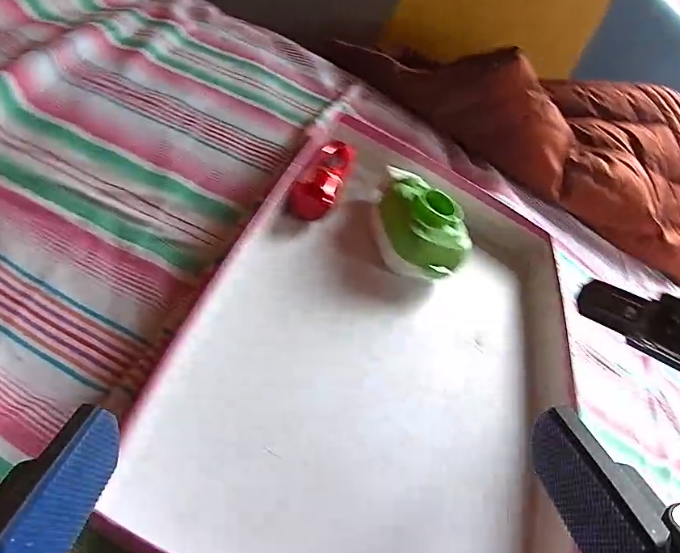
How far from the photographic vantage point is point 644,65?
33.26 inches

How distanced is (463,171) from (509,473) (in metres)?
0.285

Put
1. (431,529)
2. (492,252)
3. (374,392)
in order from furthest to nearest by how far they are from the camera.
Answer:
(492,252), (374,392), (431,529)

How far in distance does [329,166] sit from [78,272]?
0.517ft

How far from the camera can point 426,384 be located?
0.800 ft

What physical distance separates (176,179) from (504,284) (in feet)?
0.738

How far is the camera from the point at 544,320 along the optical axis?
1.005 feet

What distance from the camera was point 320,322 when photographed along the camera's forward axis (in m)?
0.241

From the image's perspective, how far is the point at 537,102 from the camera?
42.2 cm

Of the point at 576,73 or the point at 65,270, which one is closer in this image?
the point at 65,270

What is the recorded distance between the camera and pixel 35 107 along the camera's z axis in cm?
25.8

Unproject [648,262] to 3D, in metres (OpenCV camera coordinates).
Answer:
(0.373, -0.015, 0.518)

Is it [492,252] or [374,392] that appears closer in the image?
[374,392]

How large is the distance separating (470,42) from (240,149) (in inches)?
29.82

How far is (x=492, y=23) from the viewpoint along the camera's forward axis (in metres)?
0.854

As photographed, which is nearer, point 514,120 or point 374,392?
point 374,392

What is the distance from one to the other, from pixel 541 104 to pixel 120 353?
1.371 feet

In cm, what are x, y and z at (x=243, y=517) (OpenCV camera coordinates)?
(-3.4, 8.8, 16.3)

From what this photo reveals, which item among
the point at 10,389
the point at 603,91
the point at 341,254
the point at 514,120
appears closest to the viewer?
the point at 10,389

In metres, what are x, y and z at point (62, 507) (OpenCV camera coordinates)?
(-0.052, 0.044, 0.076)

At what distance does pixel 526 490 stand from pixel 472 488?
35 mm

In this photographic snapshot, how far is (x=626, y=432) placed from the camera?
0.985ft

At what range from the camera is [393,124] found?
1.411 ft
